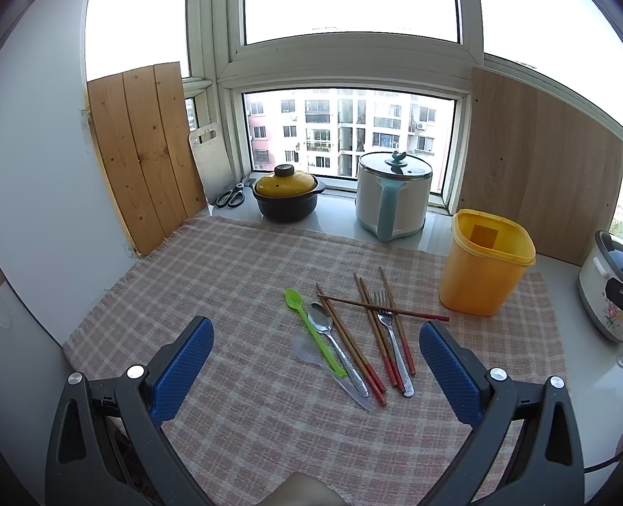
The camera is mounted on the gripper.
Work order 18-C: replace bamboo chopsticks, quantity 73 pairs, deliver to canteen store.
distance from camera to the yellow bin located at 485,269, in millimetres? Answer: Roughly 287mm.
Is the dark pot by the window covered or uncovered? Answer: The pot is covered with its lid.
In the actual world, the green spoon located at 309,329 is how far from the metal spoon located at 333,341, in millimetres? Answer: Roughly 40mm.
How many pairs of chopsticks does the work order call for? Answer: The work order calls for 73 pairs of chopsticks.
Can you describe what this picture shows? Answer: Two gripper arms with blue pads reach over a checked cloth holding chopsticks and other utensils, with pots and a yellow container near a window.
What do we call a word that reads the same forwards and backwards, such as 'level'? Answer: It is called a palindrome.
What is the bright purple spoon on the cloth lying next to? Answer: The bright spoon is green, not purple; it lies beside a metal spoon.
